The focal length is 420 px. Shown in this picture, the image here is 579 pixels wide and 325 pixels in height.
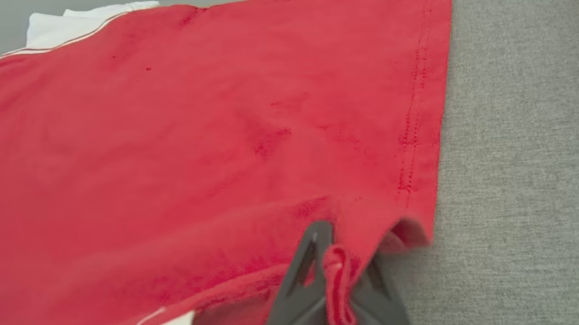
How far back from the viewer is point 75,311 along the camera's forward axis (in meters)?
0.194

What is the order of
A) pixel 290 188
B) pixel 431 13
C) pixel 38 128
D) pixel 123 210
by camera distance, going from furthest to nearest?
pixel 38 128 → pixel 431 13 → pixel 123 210 → pixel 290 188

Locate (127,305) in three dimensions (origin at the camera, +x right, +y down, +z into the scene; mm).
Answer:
(-71, 63, 184)

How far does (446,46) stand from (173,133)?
168 millimetres

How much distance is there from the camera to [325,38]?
28.1 cm

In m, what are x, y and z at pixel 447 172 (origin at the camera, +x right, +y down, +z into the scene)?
(0.073, 0.005, 0.189)

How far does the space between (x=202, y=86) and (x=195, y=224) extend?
0.362ft

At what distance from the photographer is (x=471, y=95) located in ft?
0.707

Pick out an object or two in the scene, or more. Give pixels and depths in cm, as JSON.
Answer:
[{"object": "red shirt", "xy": [160, 151], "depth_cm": 25.5}]

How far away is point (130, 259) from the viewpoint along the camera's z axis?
193 millimetres

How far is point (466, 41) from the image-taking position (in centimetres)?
24.6

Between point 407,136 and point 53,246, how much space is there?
0.647 ft

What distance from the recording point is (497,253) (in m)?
0.159

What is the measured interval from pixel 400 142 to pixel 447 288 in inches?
2.94

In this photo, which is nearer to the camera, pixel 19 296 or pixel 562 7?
pixel 19 296

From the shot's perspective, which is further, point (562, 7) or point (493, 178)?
point (562, 7)

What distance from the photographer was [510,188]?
0.175 metres

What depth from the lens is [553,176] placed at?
0.172 metres
